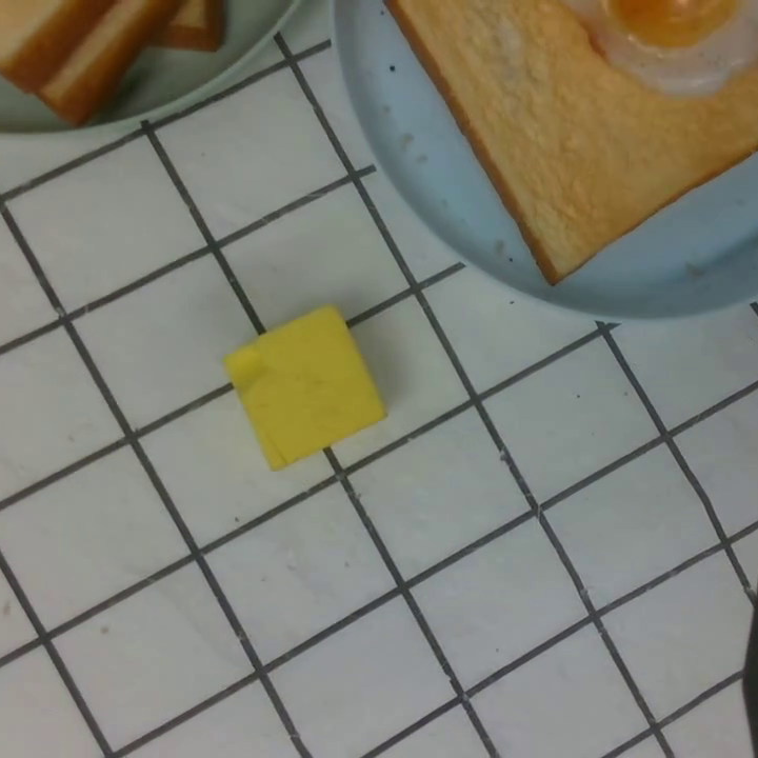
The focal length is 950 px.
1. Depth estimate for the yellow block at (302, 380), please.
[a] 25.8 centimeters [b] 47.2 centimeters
a
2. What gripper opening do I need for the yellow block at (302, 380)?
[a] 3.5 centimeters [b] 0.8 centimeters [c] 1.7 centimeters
a
